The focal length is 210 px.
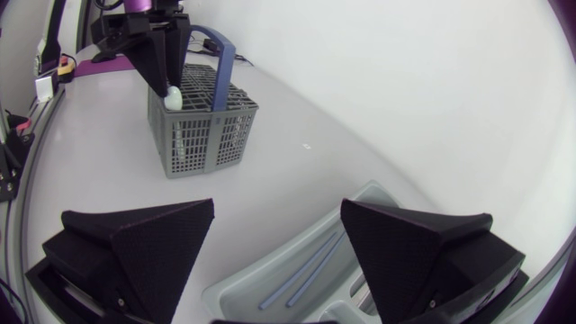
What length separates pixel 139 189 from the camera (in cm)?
25.2

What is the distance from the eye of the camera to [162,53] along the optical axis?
17.0 cm

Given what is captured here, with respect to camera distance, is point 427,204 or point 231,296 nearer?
point 231,296

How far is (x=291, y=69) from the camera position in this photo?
86.9 cm

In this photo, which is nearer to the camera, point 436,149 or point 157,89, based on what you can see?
point 157,89

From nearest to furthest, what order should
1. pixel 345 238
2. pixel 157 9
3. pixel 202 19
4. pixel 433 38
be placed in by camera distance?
pixel 157 9 → pixel 345 238 → pixel 433 38 → pixel 202 19

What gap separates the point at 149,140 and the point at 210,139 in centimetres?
15.6

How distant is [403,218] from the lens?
61 millimetres

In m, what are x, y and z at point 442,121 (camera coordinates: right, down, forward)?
(0.481, -0.091, 0.461)

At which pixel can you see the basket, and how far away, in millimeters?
(202, 130), 277 millimeters

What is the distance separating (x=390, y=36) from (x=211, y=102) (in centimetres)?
60.9

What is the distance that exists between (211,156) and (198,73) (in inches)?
7.06

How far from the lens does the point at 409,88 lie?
0.522 meters

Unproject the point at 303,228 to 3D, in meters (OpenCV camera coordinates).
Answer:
(0.037, 0.120, 0.304)

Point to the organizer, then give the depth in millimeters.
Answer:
[269, 279], 216 millimeters

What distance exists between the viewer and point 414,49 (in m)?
0.476

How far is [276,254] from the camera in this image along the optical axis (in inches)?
8.18

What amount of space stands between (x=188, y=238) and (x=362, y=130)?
0.691 m

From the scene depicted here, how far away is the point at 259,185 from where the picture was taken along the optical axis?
1.149 feet
